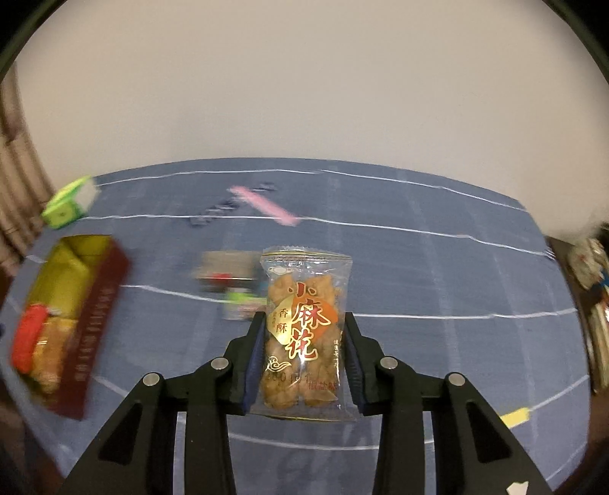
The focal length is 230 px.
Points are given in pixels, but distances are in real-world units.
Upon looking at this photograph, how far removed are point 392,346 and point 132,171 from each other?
24.88 inches

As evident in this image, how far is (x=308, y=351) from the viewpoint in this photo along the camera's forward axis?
9.4 centimetres

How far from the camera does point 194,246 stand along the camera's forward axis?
0.901ft

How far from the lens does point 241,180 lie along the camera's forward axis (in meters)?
0.37

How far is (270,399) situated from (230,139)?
441 millimetres

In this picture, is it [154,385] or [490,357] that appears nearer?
[154,385]

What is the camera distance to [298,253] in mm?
132

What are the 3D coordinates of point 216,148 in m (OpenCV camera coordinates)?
(-0.176, -0.220, 0.408)

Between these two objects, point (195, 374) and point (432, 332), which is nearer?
point (195, 374)

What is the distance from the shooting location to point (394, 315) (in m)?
0.22

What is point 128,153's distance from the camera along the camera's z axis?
0.41 meters

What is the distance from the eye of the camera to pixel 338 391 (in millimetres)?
88

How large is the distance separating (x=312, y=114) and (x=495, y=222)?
376 millimetres

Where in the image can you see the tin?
(103, 305)

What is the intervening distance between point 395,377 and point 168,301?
0.24m

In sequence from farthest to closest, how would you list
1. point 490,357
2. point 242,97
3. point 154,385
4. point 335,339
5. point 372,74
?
point 242,97 → point 372,74 → point 490,357 → point 335,339 → point 154,385

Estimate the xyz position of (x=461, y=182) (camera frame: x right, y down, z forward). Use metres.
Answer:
(0.321, -0.154, 0.381)

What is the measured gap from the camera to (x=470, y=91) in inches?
9.81
